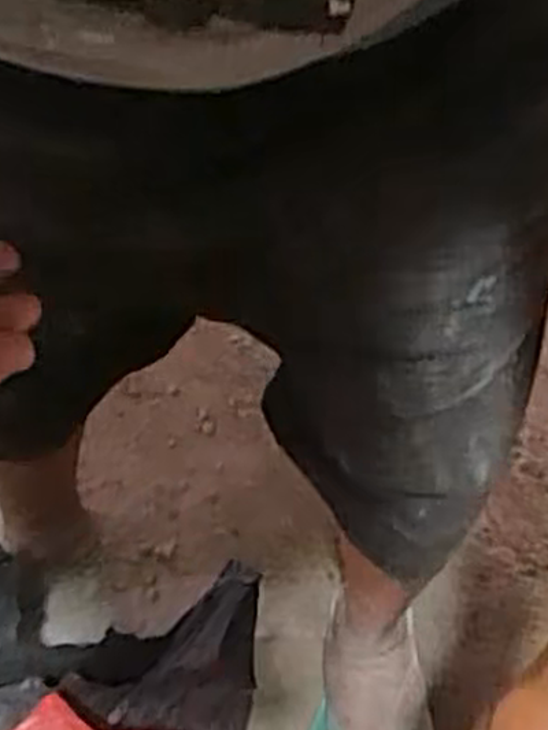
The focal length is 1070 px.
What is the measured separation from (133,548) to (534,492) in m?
0.441

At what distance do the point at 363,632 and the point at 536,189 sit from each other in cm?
55.7

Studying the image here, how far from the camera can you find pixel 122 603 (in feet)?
3.569

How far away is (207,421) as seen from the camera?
1.239 metres

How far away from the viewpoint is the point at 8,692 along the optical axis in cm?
77.0

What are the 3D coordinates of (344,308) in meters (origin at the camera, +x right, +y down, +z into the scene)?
(0.037, -0.029, 0.593)

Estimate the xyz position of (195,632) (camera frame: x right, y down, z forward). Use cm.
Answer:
(-6.7, 22.6, 89.0)

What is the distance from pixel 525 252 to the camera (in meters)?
0.566

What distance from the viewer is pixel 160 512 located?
46.26 inches

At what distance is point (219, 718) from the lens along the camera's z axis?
896mm

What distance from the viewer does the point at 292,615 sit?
1.095 metres

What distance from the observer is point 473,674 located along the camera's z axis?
1.109 meters

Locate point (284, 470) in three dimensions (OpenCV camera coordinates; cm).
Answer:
(1.0, 11.7, 116.8)

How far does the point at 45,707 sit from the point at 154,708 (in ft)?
0.469

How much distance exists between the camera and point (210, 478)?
46.89 inches
